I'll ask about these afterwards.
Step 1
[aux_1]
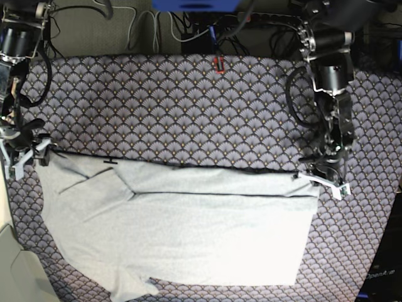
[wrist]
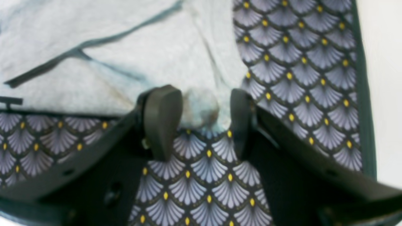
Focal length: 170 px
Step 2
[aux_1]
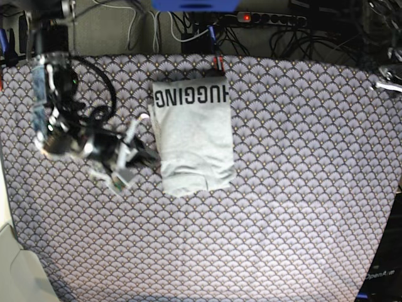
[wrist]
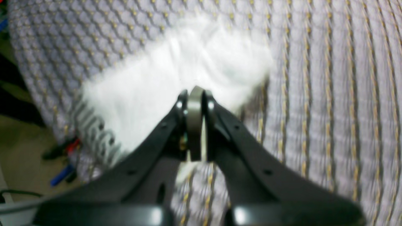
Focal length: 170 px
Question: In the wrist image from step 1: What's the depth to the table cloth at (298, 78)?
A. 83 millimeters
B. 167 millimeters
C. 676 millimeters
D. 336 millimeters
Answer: B

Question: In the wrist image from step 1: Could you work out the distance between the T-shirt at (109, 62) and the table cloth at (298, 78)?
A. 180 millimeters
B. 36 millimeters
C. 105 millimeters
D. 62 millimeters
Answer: A

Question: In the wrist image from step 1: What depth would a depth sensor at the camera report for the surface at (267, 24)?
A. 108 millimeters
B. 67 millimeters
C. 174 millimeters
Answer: C

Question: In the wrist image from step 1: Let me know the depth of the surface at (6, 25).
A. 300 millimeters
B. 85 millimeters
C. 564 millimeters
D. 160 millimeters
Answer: D

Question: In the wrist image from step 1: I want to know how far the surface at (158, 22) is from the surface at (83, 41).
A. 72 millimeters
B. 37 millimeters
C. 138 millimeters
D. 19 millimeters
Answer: A

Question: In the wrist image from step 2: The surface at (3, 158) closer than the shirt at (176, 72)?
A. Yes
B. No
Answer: B

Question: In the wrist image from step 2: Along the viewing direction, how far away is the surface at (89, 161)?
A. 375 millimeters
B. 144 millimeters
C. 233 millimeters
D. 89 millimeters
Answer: C

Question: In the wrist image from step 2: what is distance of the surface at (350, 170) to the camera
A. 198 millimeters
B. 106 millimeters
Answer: A

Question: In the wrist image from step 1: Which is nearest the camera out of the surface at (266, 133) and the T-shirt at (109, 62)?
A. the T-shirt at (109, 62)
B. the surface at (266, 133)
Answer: B

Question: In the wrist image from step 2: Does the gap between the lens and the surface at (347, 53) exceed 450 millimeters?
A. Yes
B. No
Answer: B

